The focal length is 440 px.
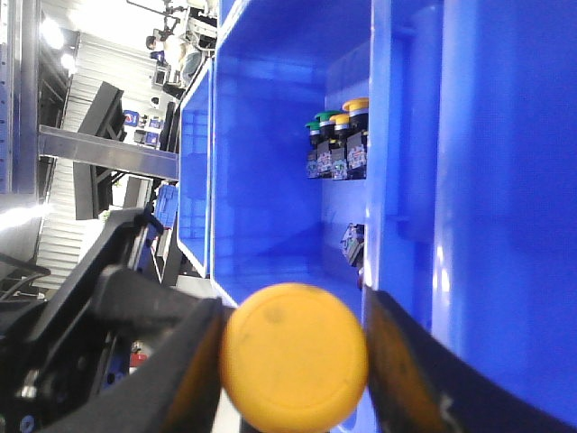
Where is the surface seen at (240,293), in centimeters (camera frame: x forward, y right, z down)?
(50.6, -5.9, 9.9)

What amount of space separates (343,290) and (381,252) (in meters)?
0.327

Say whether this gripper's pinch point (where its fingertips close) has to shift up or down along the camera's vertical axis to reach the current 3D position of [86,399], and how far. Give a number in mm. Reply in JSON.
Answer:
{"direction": "down", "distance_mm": 39}

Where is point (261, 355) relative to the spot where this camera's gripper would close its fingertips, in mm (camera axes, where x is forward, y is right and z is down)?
(-18, -8, 1)

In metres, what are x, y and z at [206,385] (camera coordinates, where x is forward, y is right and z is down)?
(0.092, -0.018, 0.037)

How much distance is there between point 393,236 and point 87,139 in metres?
0.879

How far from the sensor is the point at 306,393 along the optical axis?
0.097m

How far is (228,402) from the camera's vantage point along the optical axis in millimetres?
119

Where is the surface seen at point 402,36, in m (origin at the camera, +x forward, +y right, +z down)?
(0.197, 0.049, -0.076)

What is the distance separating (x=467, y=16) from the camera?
145 millimetres

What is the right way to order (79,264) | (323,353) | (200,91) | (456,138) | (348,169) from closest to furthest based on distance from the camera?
(323,353) < (456,138) < (79,264) < (348,169) < (200,91)

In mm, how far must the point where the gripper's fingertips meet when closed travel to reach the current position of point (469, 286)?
63

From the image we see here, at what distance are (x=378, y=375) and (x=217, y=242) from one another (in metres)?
0.506

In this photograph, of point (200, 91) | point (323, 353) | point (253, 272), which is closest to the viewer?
point (323, 353)

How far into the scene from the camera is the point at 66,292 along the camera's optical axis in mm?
171

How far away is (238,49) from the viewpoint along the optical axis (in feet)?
1.823

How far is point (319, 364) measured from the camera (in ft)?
0.328

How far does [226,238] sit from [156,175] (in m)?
0.489

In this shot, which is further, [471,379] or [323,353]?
[323,353]

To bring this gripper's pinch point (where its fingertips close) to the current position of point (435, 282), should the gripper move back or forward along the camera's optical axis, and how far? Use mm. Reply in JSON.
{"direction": "forward", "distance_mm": 34}

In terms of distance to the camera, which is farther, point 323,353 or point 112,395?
point 323,353

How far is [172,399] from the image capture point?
71 millimetres

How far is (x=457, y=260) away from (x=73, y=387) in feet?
0.469

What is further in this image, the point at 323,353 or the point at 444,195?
the point at 444,195

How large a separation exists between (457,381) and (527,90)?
11.2 cm

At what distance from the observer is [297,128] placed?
0.627 metres

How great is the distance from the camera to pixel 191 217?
0.966 m
